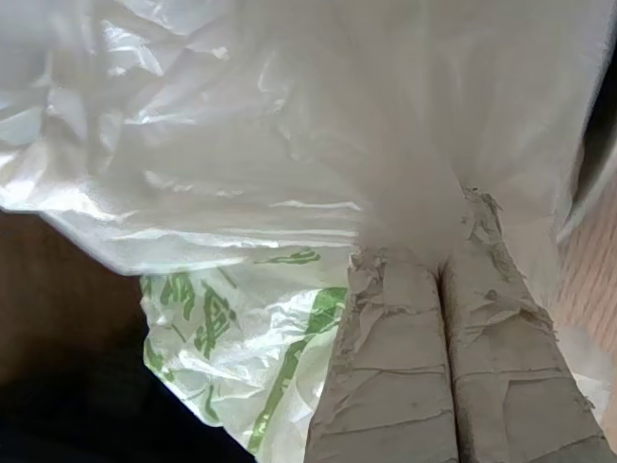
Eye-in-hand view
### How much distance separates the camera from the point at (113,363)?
roughly 637 mm

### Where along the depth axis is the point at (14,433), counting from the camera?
roughly 529 mm

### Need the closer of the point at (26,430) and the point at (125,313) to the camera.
the point at (26,430)

